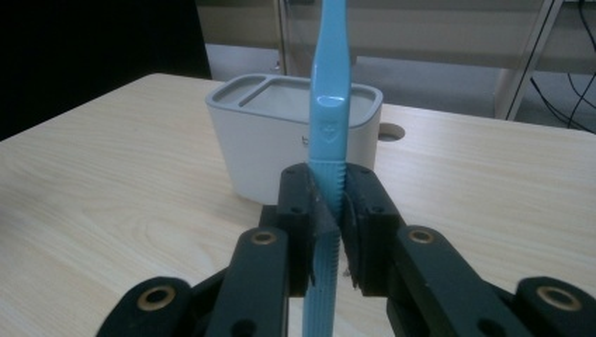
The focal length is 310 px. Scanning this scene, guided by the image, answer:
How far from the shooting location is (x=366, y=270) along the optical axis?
7.6 cm

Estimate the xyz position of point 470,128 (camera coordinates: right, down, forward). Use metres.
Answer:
(0.233, -0.054, 0.410)

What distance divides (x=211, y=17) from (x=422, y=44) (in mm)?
1166

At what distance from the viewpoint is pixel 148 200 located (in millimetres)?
344

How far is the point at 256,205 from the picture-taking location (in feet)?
1.057

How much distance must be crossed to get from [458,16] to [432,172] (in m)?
1.214

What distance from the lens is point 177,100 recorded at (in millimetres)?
555

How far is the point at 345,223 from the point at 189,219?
0.257 metres

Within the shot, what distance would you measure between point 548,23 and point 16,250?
5.261ft

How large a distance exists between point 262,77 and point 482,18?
1.301 meters

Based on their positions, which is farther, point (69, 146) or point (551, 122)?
point (551, 122)

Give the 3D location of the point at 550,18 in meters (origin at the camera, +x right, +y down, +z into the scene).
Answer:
(0.938, -0.555, 1.127)

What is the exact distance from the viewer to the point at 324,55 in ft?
0.285

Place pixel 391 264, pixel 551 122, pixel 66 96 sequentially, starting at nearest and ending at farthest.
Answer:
pixel 391 264, pixel 66 96, pixel 551 122

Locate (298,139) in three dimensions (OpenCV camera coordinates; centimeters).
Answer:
(0.1, -2.2, 23.5)

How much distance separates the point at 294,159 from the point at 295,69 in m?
1.646

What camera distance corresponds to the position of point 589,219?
0.906 ft

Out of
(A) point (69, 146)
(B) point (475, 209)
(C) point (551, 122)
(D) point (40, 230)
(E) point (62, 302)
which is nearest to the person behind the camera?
(E) point (62, 302)

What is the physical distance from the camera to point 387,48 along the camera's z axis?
1461 mm

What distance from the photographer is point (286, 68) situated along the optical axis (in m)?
1.764

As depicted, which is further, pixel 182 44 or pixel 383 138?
pixel 182 44

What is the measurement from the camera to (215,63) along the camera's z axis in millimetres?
2627

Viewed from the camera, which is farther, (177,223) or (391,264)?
(177,223)
